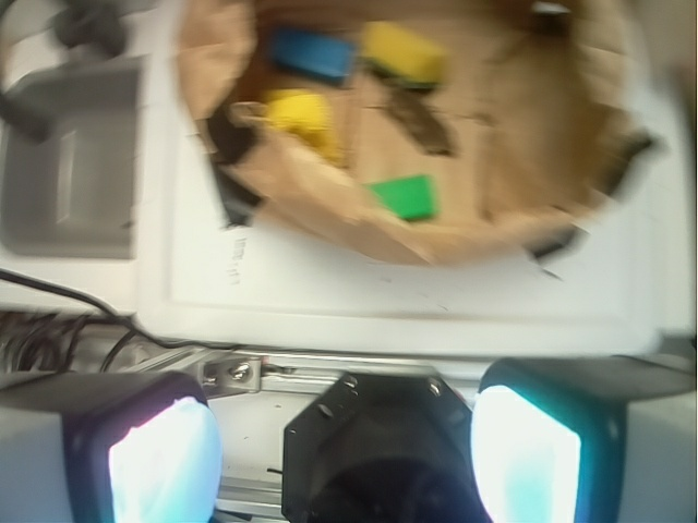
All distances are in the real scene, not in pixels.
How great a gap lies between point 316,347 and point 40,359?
9.18 inches

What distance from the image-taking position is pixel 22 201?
1.092 feet

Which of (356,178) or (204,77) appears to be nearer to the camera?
(204,77)

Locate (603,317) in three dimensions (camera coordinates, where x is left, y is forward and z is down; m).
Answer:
(-0.203, 0.256, 0.038)

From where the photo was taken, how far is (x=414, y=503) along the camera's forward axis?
0.17 meters

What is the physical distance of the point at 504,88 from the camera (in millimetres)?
265

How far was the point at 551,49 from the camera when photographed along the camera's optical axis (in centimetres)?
25.7

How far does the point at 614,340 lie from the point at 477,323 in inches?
4.17

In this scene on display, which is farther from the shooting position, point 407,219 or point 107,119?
point 107,119

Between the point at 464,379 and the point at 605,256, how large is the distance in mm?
141

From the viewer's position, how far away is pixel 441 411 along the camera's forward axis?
0.809 feet

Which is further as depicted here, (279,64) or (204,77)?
(279,64)

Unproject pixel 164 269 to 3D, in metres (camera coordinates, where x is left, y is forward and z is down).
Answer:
(0.133, 0.282, 0.002)

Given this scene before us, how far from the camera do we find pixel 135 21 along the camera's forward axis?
30.8cm

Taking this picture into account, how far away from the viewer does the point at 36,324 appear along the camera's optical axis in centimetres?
30.9

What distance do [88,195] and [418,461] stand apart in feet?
1.19

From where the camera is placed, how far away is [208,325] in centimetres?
27.9

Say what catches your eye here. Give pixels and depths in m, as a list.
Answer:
- green block [405, 196]: 0.261 m
- yellow sponge [407, 53]: 0.242 m
- paper bag [327, 211]: 0.153 m
- wood chip [422, 119]: 0.262 m
